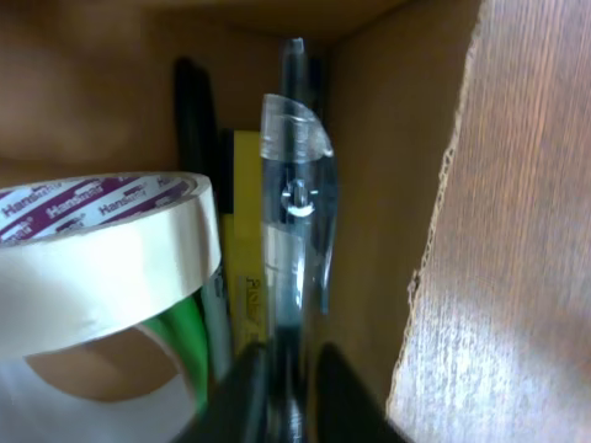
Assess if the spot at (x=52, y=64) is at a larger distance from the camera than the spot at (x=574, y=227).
no
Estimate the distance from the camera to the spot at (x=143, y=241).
From where the picture was taken, the spot at (x=143, y=241) is about 3.6 in away.
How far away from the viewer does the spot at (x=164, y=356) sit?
From the viewpoint of this photo, the spot at (x=164, y=356) is 7.4 in away.
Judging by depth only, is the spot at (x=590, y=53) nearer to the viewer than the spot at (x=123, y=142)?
no
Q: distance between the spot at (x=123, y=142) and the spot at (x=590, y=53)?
The actual distance between the spot at (x=123, y=142) and the spot at (x=590, y=53) is close to 8.4 in.
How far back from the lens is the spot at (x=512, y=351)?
Along the camera's viewing axis, the spot at (x=512, y=351) is 9.0 in out.
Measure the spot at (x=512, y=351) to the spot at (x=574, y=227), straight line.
The segment joining the spot at (x=512, y=351) and the spot at (x=574, y=227) has a length of 3.1 in.
